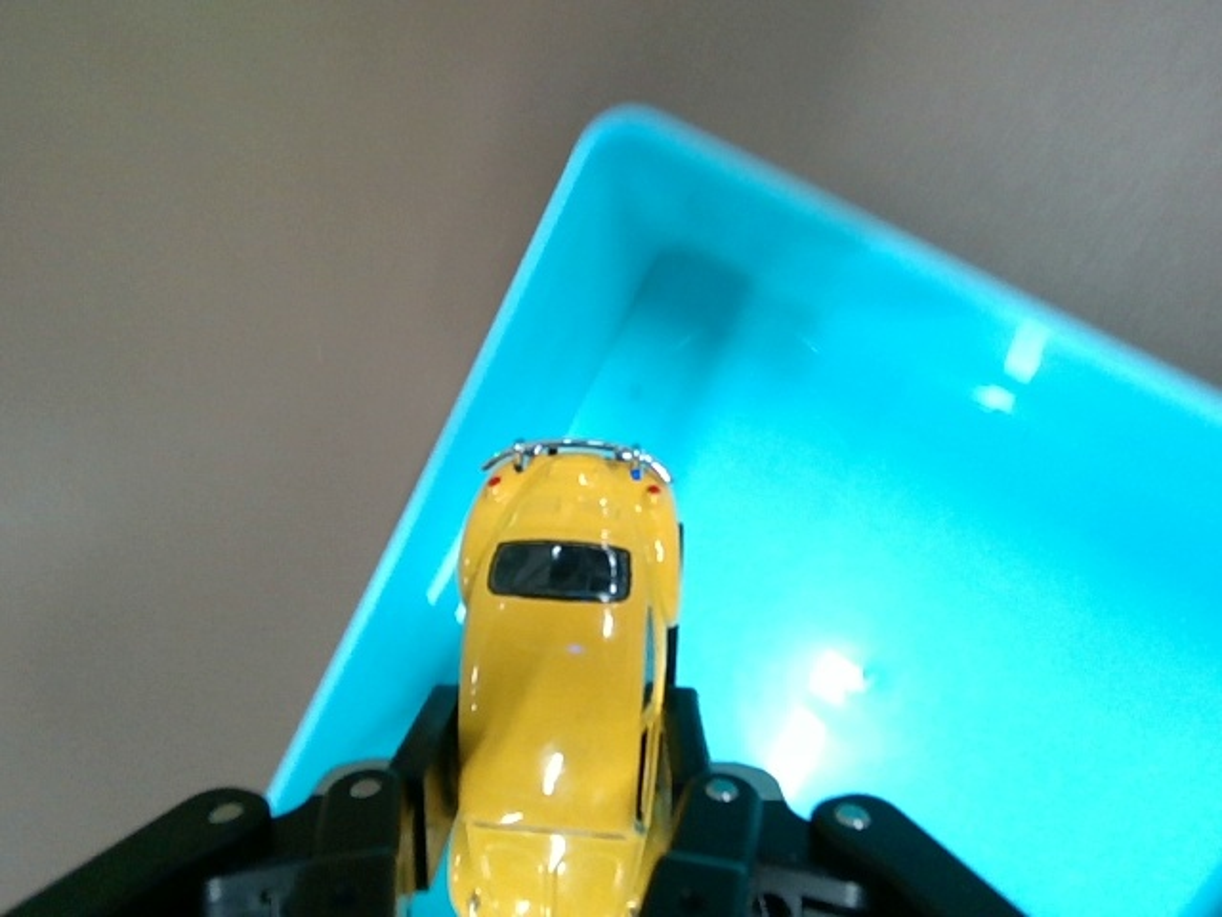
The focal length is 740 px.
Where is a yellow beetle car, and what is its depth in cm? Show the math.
Position in the image: (569, 539)
Edge pixels: (462, 676), (668, 683)
Size in the image = √((668 − 462)² + (683 − 676)²) = 206 px
Real size ≈ 3.9 cm
Distance = focal length × real size / size in the image = 740 × 3.9 / 206 = 14.0 cm
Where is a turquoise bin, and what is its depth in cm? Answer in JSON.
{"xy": [951, 497], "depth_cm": 26.6}
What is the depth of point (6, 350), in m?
0.337
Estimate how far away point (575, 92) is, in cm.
27.9
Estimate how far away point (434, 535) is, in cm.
21.5
